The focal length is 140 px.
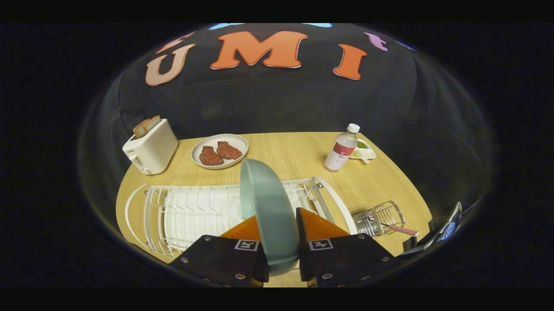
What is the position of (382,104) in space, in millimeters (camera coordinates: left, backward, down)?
(-541, -552, -345)

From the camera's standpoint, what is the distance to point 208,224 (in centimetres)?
25.5

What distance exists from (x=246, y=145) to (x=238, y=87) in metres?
0.28

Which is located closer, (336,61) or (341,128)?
(336,61)

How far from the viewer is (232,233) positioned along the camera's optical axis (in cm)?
8.5

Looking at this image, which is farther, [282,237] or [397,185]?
[397,185]

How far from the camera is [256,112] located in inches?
21.65

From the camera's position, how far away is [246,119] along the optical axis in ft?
1.85

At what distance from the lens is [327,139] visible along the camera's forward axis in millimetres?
546

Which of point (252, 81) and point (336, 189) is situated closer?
point (336, 189)

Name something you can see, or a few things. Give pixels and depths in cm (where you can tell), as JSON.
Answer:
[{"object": "white plate", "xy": [204, 144], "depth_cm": 45.4}, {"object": "spoon", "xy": [400, 229]}, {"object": "table", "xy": [298, 151], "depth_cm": 47.9}, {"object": "grey-green plate", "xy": [268, 207], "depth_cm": 9.1}, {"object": "wire basket", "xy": [380, 217]}, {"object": "dish rack", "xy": [190, 212], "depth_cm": 26.9}]

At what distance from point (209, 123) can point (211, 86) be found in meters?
0.19

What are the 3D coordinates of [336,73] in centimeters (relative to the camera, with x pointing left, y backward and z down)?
(-23.0, -43.8, -41.3)

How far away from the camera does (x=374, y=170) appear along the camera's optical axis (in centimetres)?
41.7

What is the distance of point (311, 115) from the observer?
0.59m

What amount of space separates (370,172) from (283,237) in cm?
44.9

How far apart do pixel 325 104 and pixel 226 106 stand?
421 millimetres

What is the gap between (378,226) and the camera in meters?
0.20
